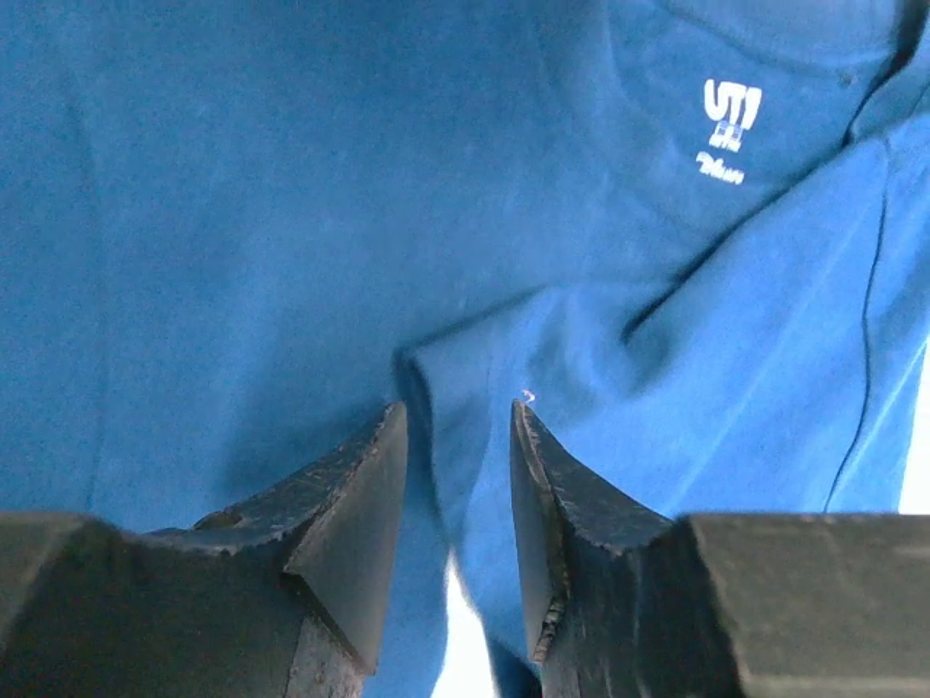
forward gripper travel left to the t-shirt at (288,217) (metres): 0.034
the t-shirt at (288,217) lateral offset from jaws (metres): left: 0.042
